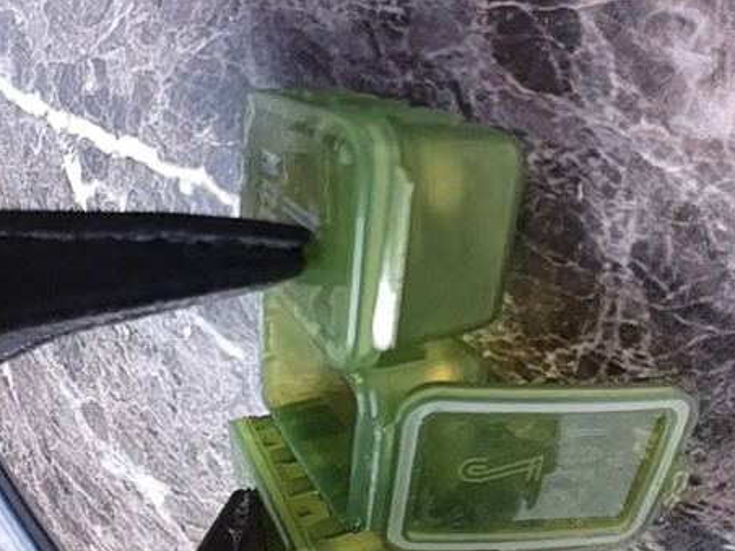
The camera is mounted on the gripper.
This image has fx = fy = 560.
If the camera swivels sideways, in which direction, left or right, does the lid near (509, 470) get centred before it is lost? right
Which side of the frame should the arm head for if it wants to avoid the lid: left or right? left
